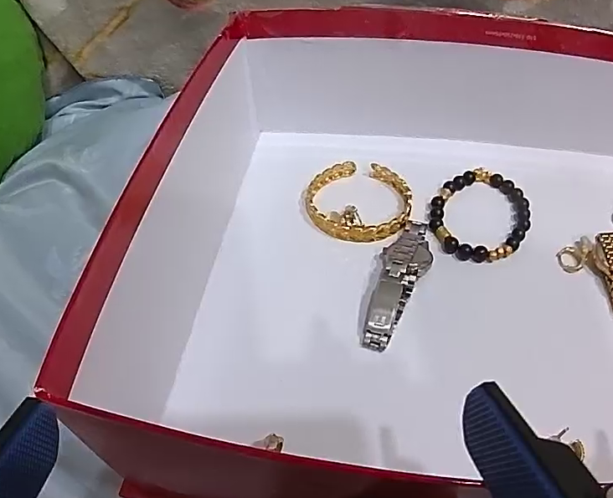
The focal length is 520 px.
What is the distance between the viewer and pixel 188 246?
232mm

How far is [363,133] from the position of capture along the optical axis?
33.6cm

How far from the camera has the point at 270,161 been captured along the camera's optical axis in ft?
1.059

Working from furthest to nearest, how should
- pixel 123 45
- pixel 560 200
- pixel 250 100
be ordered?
1. pixel 123 45
2. pixel 250 100
3. pixel 560 200

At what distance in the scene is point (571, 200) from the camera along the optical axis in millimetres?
285

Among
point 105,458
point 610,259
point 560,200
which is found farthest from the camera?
point 560,200

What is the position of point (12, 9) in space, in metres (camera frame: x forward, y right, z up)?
(0.333, -0.231, 0.194)

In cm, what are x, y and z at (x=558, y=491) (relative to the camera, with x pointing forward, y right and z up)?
(7.3, 4.3, -4.0)

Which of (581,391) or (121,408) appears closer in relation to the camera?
(121,408)

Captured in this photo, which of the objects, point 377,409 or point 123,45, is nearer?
point 377,409

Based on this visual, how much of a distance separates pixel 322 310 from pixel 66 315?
0.133m

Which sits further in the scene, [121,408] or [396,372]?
[396,372]

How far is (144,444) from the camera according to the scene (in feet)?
0.430

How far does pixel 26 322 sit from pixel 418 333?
0.204 metres

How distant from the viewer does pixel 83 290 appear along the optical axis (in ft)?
0.480

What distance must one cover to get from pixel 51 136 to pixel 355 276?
28.2 centimetres

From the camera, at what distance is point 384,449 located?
0.651ft

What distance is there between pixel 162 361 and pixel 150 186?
7.4cm

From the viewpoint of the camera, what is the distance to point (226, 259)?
0.884 ft

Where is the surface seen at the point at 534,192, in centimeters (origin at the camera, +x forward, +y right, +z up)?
(29.1, 14.0, 3.4)

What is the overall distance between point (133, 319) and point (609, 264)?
0.232 meters

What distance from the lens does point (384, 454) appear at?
19.7cm

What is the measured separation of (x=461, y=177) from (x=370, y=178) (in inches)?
2.17
